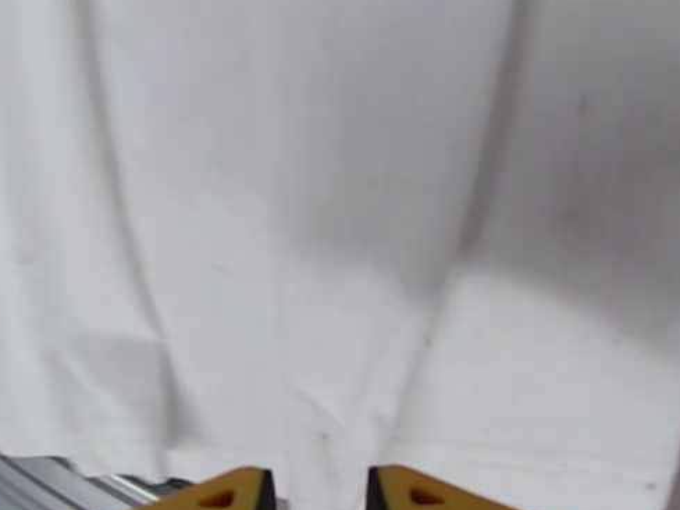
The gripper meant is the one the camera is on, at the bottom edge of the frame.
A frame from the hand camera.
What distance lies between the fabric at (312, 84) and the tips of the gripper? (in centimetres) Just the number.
9.7
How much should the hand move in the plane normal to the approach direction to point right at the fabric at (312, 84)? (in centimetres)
left 0.7, then up 4.4
